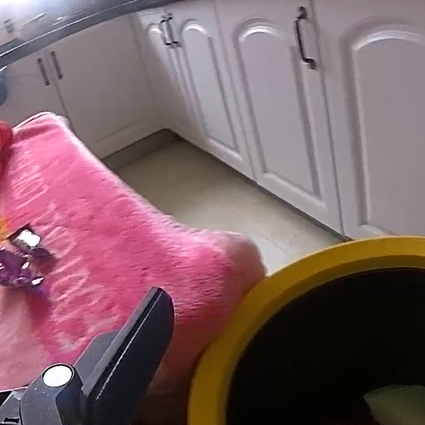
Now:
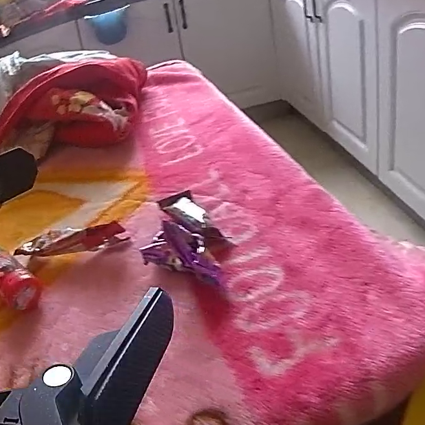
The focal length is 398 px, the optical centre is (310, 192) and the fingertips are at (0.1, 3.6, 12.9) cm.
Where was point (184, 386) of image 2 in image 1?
[16, 370]
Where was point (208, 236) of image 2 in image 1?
[38, 256]
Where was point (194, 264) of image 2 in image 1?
[21, 279]
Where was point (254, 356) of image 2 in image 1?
[60, 339]
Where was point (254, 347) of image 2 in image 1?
[61, 332]
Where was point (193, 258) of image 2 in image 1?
[19, 274]
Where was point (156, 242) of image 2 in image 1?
out of view
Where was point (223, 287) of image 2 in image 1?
[46, 292]
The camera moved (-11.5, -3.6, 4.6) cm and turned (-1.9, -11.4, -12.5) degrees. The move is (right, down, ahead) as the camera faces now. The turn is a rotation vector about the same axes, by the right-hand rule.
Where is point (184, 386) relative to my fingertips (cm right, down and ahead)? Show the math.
In image 1: (16, 370)
Lens distortion: too large to triangulate
Depth by eye ≈ 20.1 cm
Right of the camera ≈ -7.2 cm
Down from the camera ≈ 11.2 cm
From the fingertips = (right, down, depth) - fingertips = (-7.2, 11.2, 20.1) - (0.1, 3.6, 12.9) = (-7.3, 7.6, 7.2) cm
Between the fingers? no
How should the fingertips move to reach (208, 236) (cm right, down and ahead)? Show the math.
In image 1: (38, 256)
Lens distortion: too large to triangulate
Depth by eye ≈ 30.9 cm
Right of the camera ≈ -8.1 cm
Down from the camera ≈ 3.5 cm
From the fingertips = (right, down, depth) - fingertips = (-8.1, 3.5, 30.9) - (0.1, 3.6, 12.9) = (-8.2, -0.1, 18.0) cm
Between the fingers? no
